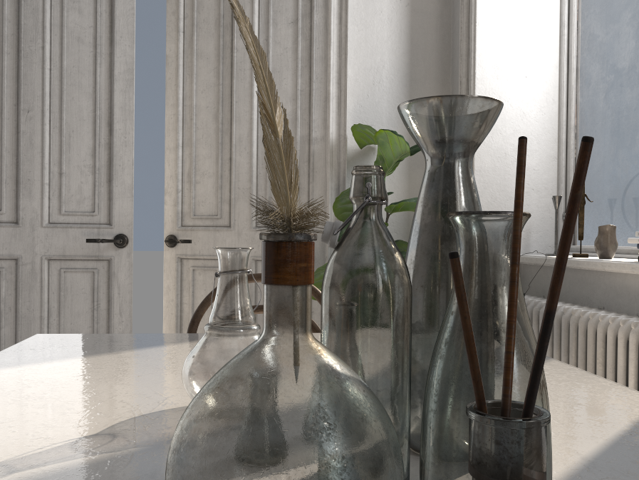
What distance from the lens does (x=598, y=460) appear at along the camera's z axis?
2.23 ft

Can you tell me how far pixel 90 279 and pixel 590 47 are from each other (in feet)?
9.41

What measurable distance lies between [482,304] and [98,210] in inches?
129

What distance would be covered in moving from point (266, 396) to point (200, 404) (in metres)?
0.05

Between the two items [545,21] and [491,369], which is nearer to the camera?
[491,369]

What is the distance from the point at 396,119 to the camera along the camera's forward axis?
3632 millimetres

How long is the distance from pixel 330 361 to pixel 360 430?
0.16 feet

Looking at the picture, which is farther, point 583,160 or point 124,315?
point 124,315

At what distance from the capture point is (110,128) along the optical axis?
3.47m

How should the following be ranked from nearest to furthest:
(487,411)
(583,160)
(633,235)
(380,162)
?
(583,160)
(487,411)
(633,235)
(380,162)

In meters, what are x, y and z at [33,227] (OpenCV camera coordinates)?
(-1.56, -0.07, 3.40)

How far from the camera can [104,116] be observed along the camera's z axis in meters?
3.46

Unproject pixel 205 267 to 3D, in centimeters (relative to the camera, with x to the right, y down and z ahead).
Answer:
(-69, 16, 382)

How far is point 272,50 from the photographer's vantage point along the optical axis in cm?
370

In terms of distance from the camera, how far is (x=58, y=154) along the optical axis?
3.43 meters

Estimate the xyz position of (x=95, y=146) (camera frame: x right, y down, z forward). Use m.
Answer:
(-1.24, -0.51, 3.46)

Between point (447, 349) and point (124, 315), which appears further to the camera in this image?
point (124, 315)

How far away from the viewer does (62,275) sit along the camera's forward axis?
343 centimetres

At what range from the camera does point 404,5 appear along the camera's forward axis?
143 inches

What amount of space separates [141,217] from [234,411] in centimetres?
4514

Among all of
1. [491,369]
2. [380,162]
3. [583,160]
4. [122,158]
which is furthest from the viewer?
[122,158]

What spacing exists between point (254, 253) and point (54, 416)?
2910 millimetres

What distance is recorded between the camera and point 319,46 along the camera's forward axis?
3.60 meters
